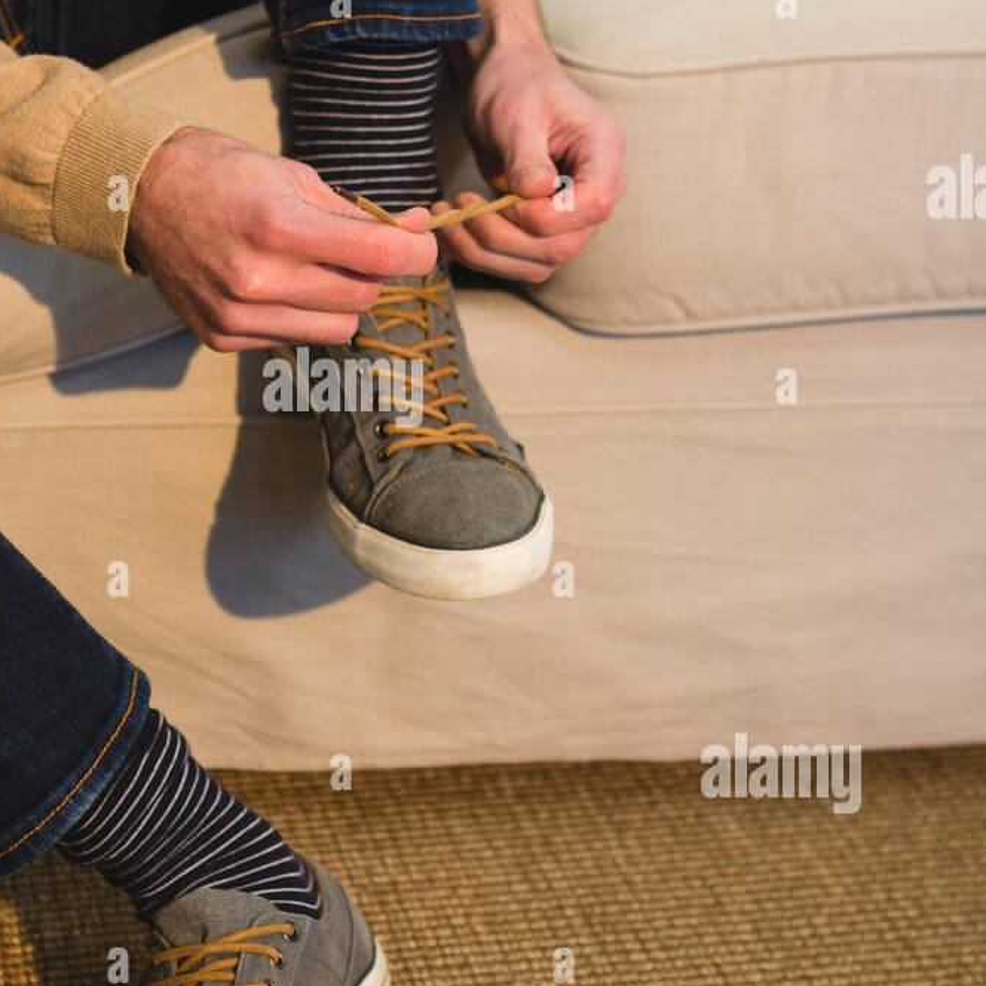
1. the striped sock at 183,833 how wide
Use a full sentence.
The true width of the striped sock at 183,833 is 3 inches.
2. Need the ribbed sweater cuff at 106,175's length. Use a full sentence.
A ruler laid along the ribbed sweater cuff at 106,175 would read about 3 inches.
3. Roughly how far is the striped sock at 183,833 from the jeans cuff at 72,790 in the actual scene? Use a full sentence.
The direct distance between the striped sock at 183,833 and the jeans cuff at 72,790 works out to 3 inches.
